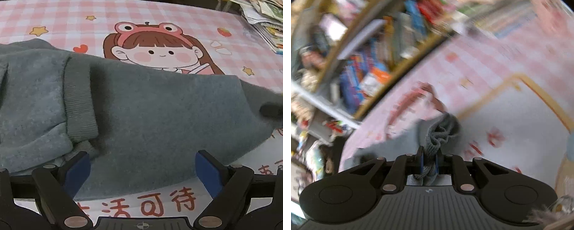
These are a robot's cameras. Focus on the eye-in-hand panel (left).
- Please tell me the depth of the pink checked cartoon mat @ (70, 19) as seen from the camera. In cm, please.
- ~41.1 cm.
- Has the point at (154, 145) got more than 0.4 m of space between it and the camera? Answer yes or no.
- No.
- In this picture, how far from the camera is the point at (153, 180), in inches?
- ~9.2 in.
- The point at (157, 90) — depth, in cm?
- ~29.7 cm.
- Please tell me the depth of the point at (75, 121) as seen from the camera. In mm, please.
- ~216 mm.
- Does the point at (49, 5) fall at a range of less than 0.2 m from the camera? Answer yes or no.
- No.
